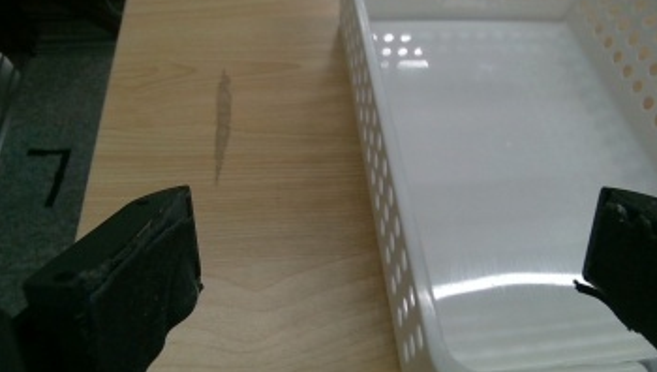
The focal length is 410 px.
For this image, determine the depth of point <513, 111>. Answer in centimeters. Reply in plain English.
It's 27.7 centimeters away.
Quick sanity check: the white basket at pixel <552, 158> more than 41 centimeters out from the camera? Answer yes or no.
no
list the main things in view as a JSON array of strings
["white plastic basket with holes", "light wood tabletop", "two black gripper fingers", "dark grey floor"]
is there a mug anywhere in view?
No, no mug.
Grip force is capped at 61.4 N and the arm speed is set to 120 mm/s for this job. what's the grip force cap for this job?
The grip force cap is 61.4 N.
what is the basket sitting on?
On the wooden tabletop.
